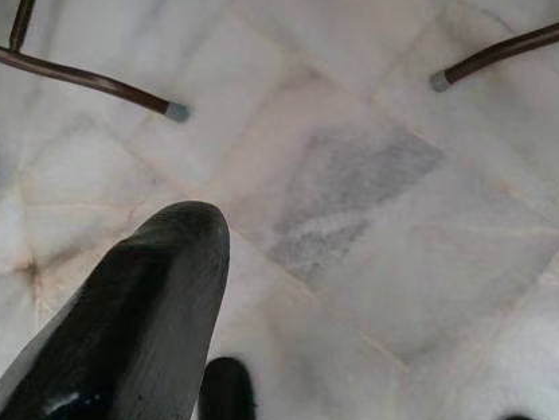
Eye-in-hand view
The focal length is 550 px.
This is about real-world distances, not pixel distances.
As the crow flies, the spot at (461, 144) to the spot at (325, 18) is 11 in.
Looking through the camera, the spot at (461, 144) is about 27 in away.
Looking through the camera, the spot at (238, 352) is about 27 in away.
Taking depth into account, the spot at (238, 352) and the spot at (53, 178) are 15 in apart.
When the spot at (53, 178) and the spot at (149, 310) are compared by camera distance, the farther is the spot at (53, 178).
The distance between the camera and the spot at (347, 220) comes out to 28 in.
Along the camera's viewing axis, the spot at (325, 18) is 32 in out.
The vector from the spot at (347, 220) to the spot at (171, 146) has a length of 11 in.
